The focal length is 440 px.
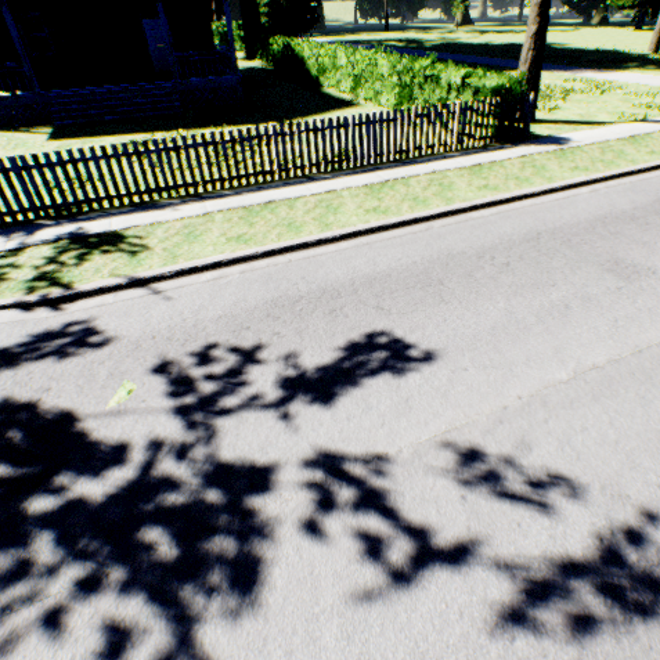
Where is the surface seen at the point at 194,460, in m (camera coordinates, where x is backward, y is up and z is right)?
(-4.27, -1.18, -1.23)

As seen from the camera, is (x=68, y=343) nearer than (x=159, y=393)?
No

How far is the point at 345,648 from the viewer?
3.00 m

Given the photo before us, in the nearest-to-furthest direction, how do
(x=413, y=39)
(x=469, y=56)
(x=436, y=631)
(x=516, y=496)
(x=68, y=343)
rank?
(x=436, y=631) → (x=516, y=496) → (x=68, y=343) → (x=469, y=56) → (x=413, y=39)

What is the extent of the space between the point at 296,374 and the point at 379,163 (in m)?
7.63

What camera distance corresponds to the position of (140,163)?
920 cm

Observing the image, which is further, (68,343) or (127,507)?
(68,343)

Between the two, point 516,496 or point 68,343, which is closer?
point 516,496

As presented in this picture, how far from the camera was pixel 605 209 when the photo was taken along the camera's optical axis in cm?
819

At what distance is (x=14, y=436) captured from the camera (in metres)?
4.67

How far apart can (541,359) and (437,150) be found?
27.4 ft

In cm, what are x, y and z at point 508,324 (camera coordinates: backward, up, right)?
(-553, 8, 229)

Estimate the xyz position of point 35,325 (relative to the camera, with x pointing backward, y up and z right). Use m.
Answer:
(-6.22, 0.09, -3.92)

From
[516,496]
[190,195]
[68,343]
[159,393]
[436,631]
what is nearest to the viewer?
[436,631]

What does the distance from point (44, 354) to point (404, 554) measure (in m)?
4.84

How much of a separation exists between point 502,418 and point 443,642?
204 cm

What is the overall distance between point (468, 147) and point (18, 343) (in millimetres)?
11091

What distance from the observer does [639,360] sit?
4.84 meters

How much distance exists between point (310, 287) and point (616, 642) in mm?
5023

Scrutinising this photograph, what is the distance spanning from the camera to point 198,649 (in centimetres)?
309

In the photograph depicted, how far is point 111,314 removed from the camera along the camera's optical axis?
6.33 meters

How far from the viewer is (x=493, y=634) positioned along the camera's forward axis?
117 inches

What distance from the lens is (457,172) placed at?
33.0 ft
